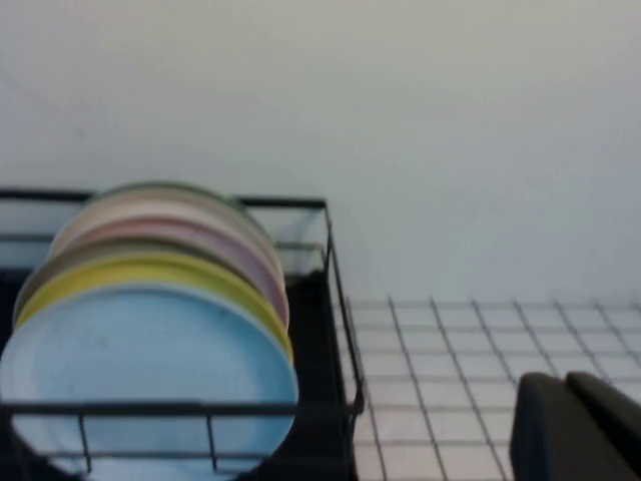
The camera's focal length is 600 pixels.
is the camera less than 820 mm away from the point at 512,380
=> yes
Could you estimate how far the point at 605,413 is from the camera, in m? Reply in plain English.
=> The point at 605,413 sits 0.10 m from the camera.
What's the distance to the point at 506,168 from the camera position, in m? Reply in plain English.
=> Relative to the camera, the point at 506,168 sits at a depth of 0.59 m.
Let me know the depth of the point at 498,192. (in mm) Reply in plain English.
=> The point at 498,192 has a depth from the camera of 604 mm.
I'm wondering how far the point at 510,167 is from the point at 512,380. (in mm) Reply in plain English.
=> The actual distance between the point at 512,380 and the point at 510,167 is close to 207 mm.
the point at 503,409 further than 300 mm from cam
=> yes
